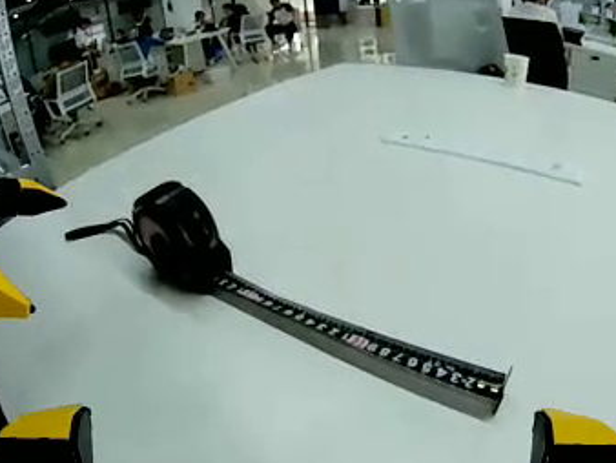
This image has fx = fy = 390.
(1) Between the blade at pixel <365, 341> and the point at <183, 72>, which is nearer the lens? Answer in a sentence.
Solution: Weighing the point at <183, 72> against the blade at pixel <365, 341> for camera distance, the nearer is the blade at pixel <365, 341>.
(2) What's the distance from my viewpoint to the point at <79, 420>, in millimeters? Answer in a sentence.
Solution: The camera is separated from the point at <79, 420> by 88 mm.
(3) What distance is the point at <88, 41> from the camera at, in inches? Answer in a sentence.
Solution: In this image, the depth of the point at <88, 41> is roughly 179.9 in.
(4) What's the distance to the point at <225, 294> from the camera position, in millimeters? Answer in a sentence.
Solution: In camera coordinates, the point at <225, 294> has a depth of 311 mm.
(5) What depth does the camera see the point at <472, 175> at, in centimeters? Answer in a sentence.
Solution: The distance from the camera to the point at <472, 175> is 44.2 cm.
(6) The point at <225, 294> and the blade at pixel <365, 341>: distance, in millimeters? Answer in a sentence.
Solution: The estimated distance from the blade at pixel <365, 341> to the point at <225, 294> is 125 mm.
